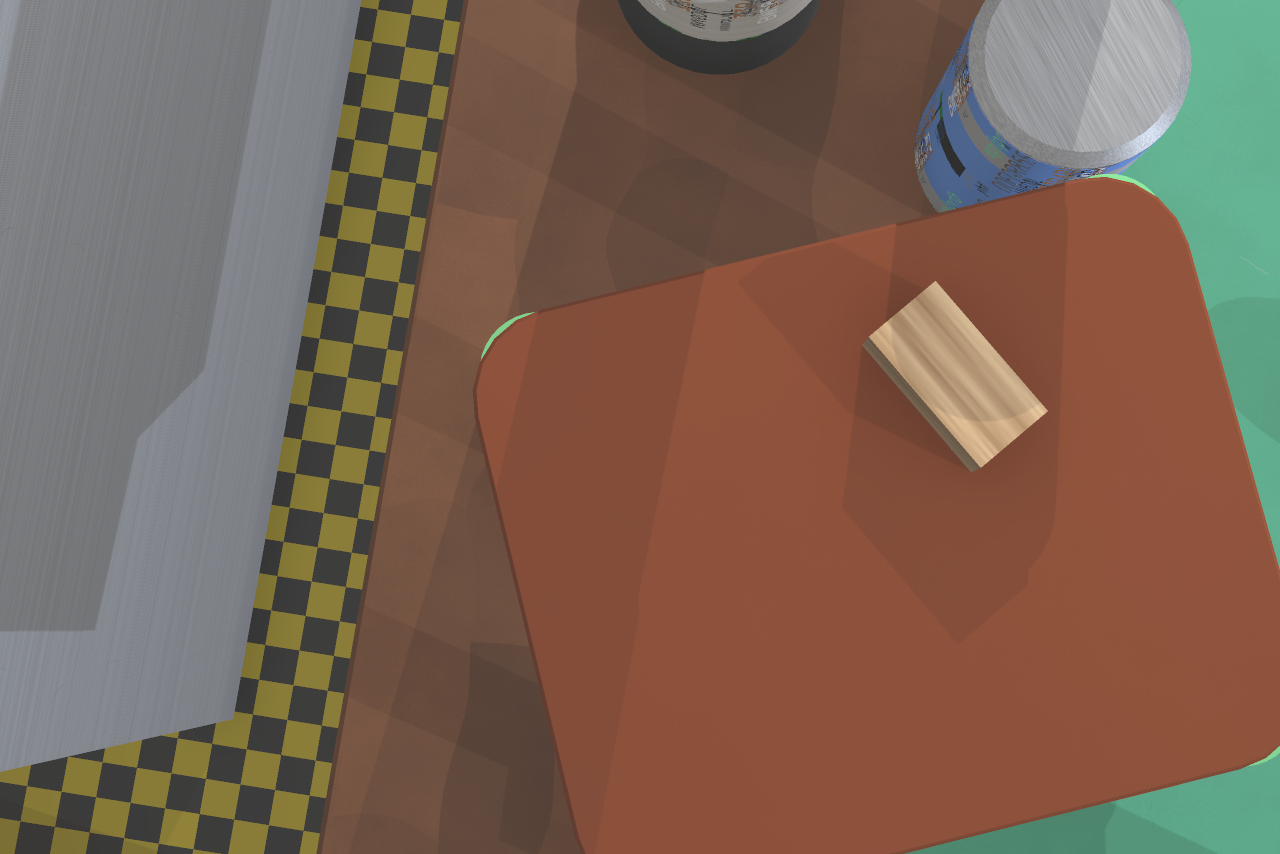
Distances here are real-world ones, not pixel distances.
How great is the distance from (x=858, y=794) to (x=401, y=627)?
0.251 metres

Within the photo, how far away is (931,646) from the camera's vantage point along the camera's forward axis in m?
0.470

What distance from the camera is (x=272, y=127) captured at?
128.5 centimetres

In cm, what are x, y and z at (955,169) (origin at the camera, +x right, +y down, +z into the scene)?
(10.3, -8.4, 63.5)

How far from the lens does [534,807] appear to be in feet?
2.200

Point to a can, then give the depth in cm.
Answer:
(1051, 96), 57.1 cm

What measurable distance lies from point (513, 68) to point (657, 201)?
2.79 inches

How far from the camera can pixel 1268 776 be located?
671 millimetres

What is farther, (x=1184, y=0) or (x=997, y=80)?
(x=1184, y=0)

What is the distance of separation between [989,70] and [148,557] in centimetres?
71.4

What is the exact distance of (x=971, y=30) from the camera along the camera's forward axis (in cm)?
57.9

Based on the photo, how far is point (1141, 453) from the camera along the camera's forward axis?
0.475 m

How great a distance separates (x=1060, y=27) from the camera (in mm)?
573

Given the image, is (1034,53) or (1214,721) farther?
(1034,53)

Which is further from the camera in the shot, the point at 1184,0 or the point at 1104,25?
the point at 1184,0

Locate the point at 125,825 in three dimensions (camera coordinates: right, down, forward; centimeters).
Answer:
(-38.5, 29.8, 145.5)

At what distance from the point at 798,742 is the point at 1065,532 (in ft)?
0.271

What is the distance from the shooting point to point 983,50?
0.572 meters
